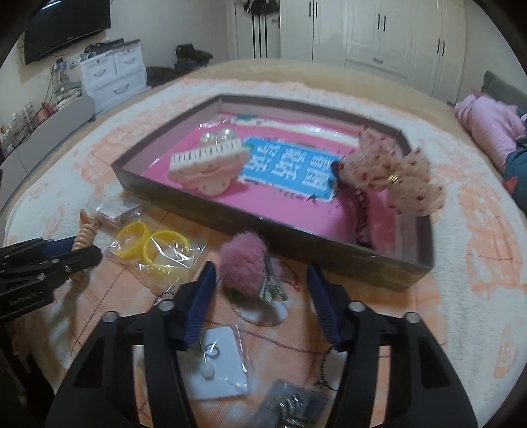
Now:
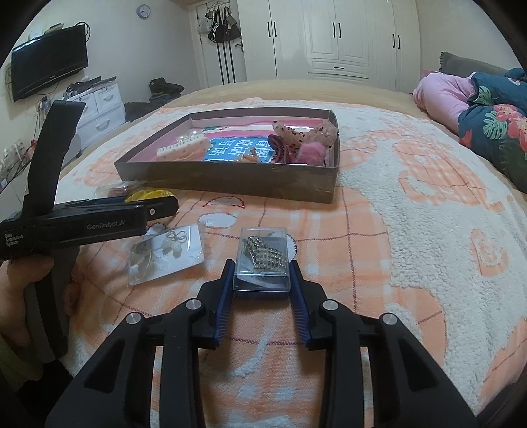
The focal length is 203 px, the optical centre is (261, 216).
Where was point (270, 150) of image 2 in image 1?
[329, 177]
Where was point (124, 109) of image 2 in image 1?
[146, 73]
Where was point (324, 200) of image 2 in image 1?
[397, 289]
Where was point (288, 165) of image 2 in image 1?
[379, 255]
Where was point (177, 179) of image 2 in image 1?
[198, 216]
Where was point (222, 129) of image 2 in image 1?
[261, 122]
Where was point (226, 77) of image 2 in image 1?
[258, 51]
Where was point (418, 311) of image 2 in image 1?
out of view
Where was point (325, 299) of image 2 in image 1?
on the gripper
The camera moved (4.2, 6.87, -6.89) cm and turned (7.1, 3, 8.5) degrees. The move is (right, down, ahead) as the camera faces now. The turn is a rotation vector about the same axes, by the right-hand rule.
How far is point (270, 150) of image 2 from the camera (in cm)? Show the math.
Match in image 1: (329, 177)
Lens distortion: small
With the camera's turn undone = (329, 177) rotated by (-7.1, -3, -8.5) degrees = (312, 194)
Parallax in y = 194 - 150 = 44 px
Pixels from centre = 194 - 216 = -22 px
Depth = (focal length * move down - pixels from centre * move ahead) / parallax = (203 * 6.87 - (-22) * (-6.89)) / 44 = (1394.61 - 151.58) / 44 = 1243.03 / 44 = 28.3 cm
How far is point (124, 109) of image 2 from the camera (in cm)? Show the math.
Match in image 1: (146, 73)
Lens distortion: too large to triangulate
Depth by eye: about 123.2 cm
